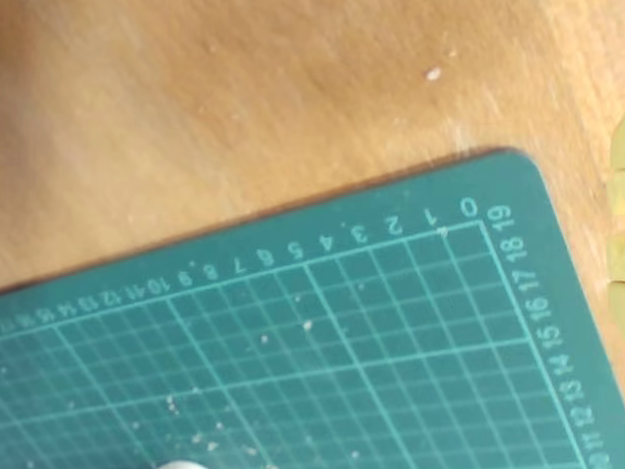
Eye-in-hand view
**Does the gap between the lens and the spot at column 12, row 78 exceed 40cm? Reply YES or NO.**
NO

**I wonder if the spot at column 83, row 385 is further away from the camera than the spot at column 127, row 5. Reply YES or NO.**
YES

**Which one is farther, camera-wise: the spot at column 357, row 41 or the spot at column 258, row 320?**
I'd go with the spot at column 258, row 320.

